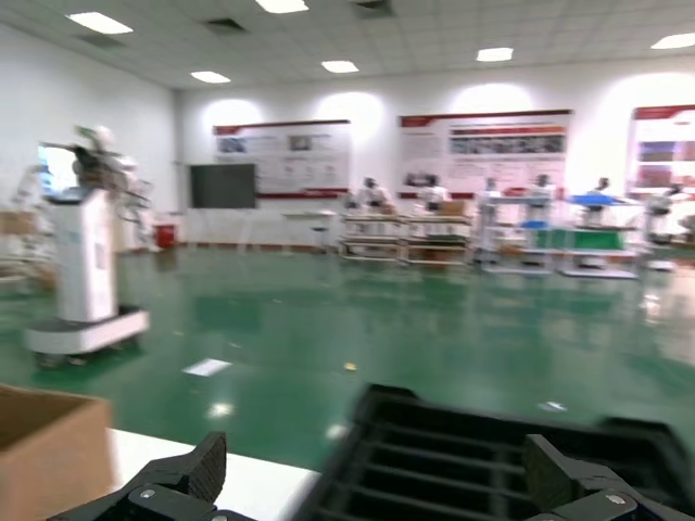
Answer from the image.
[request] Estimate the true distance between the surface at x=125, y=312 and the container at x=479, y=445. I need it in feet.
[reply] 11.1 feet
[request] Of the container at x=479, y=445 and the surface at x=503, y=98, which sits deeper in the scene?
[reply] The surface at x=503, y=98
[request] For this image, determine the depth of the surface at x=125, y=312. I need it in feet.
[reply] 10.7 feet
